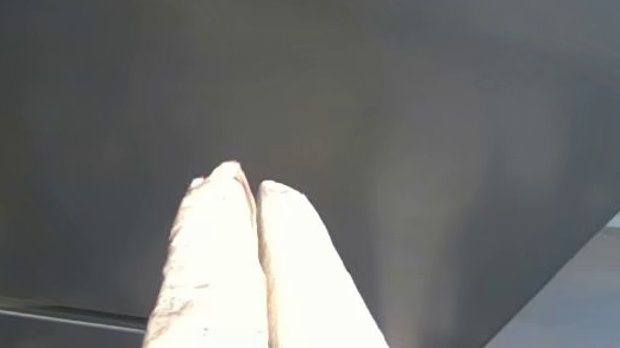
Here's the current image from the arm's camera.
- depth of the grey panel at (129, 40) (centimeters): 23.2
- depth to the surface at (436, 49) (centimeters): 23.1
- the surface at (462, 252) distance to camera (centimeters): 31.3
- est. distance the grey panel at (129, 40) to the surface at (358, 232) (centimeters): 12.1
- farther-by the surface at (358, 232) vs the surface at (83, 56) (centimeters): 6.8
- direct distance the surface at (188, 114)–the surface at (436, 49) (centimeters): 8.1
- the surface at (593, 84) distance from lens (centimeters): 24.1
